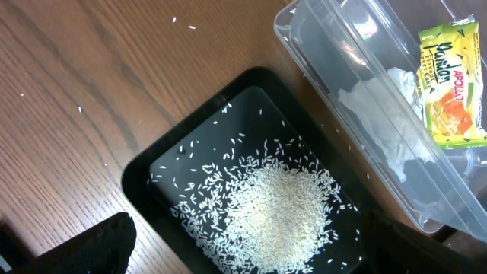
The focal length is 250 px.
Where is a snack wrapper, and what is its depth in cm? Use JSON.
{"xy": [449, 75], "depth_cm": 25.4}
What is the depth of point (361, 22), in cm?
31.3
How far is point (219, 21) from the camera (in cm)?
28.6
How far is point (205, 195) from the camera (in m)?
0.273
